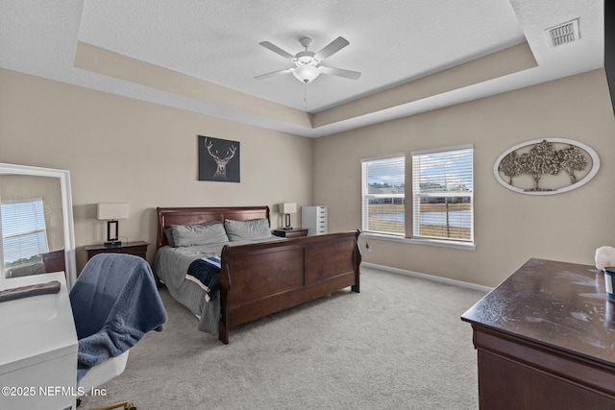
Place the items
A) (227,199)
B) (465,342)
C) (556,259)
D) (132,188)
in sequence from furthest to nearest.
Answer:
(227,199), (132,188), (556,259), (465,342)

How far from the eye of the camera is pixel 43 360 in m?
0.85

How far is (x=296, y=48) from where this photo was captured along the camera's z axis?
3166mm

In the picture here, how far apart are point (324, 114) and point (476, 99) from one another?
8.19ft

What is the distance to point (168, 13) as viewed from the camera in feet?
8.37

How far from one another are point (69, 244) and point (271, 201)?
3.21 m

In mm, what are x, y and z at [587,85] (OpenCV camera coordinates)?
(3191, -1357, 3154)

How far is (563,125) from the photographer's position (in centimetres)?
330

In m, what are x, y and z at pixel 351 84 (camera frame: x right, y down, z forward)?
(0.65, -1.80, 4.11)

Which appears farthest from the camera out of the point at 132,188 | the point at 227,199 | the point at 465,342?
the point at 227,199

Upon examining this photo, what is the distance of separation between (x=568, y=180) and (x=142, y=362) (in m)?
4.81

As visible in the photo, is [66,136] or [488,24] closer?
[488,24]

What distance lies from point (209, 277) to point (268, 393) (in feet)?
3.89

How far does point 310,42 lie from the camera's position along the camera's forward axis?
3016 millimetres

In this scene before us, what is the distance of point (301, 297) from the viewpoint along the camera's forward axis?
10.6 ft

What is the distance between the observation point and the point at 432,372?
212cm

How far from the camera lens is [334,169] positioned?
5980 mm

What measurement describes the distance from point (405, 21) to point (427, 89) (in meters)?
1.38

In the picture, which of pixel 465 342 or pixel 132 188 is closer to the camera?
pixel 465 342

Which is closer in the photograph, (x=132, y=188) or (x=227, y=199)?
(x=132, y=188)

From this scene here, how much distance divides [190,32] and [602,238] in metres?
4.99

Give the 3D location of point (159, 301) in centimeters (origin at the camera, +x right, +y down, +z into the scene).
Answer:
(-77, 51, 144)

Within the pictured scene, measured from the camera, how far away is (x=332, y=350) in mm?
2412
